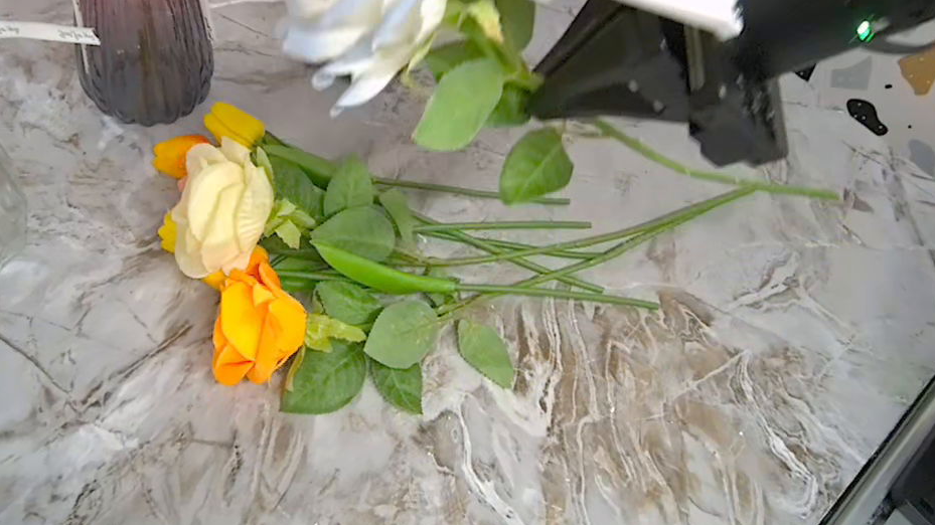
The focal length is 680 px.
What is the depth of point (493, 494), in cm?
41.3
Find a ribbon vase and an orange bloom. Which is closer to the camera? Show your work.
Ribbon vase: pixel (162, 34), depth ≈ 46.9 cm
Orange bloom: pixel (263, 319), depth ≈ 39.9 cm
Depths: 39.9 < 46.9
Closer to the camera: orange bloom
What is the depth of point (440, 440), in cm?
42.7
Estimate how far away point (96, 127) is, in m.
0.521
